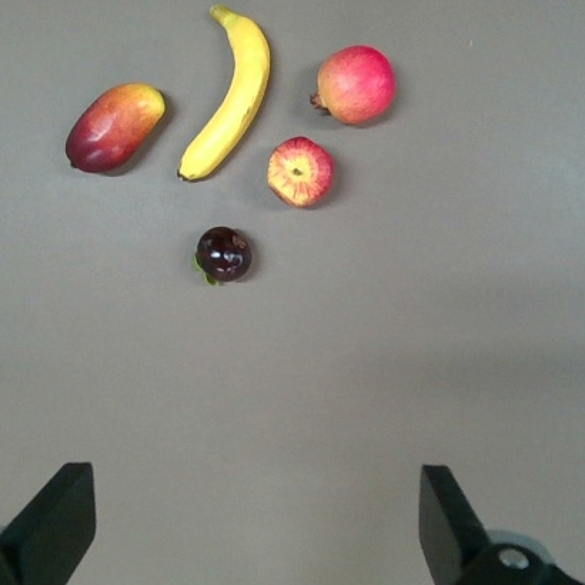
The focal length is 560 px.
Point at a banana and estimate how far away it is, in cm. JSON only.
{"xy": [230, 92], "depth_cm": 58.4}
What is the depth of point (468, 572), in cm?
10.2
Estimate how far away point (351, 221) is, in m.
0.627
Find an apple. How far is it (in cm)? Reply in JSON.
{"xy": [300, 171], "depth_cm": 56.1}
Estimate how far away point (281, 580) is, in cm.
67.9
